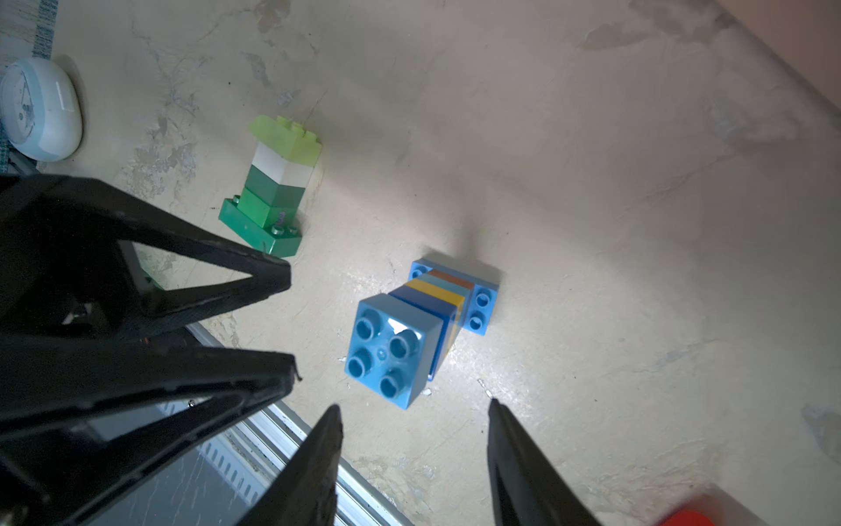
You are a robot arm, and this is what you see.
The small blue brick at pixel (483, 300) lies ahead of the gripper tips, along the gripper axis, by 10.8 centimeters.
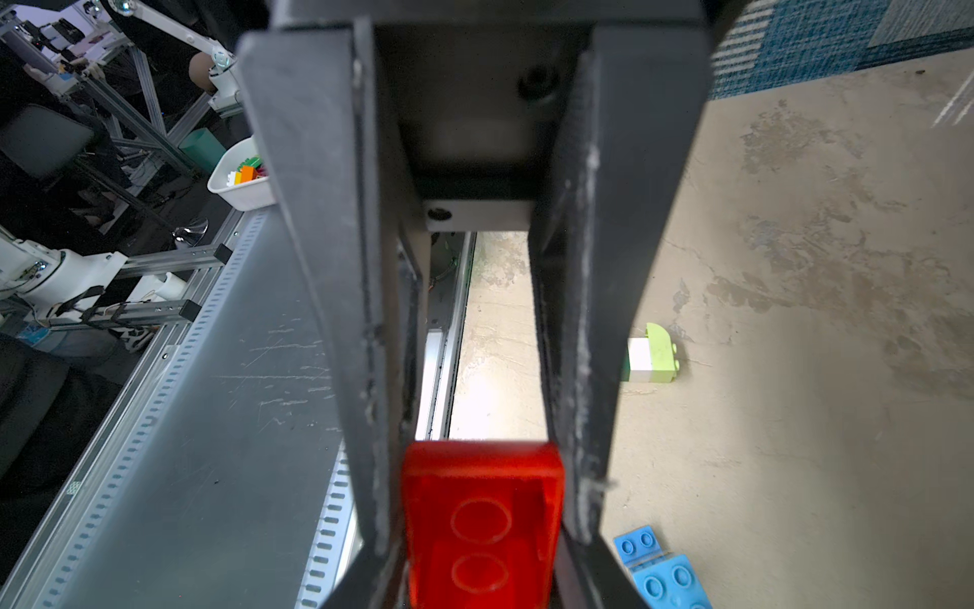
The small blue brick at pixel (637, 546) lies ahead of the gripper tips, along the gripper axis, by 10.1 centimeters.
